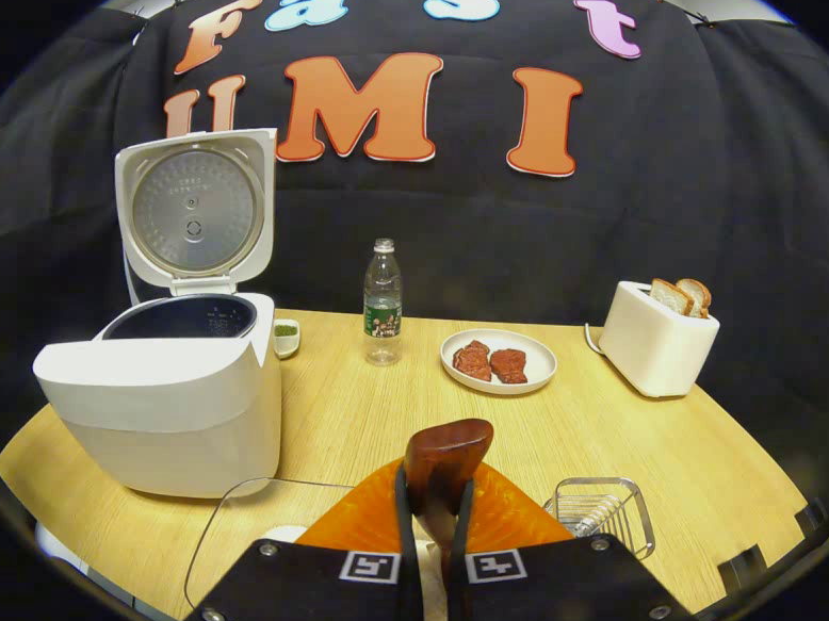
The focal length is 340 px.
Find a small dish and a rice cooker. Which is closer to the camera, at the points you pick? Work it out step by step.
Small dish: pixel (499, 340), depth ≈ 65.5 cm
Rice cooker: pixel (163, 390), depth ≈ 17.7 cm
Compare the depths: 17.7 < 65.5
Answer: rice cooker
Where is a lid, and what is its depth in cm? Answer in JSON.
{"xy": [196, 177], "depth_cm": 32.5}
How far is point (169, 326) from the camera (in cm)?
37.0
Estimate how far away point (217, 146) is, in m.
0.311
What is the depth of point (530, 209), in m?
0.704
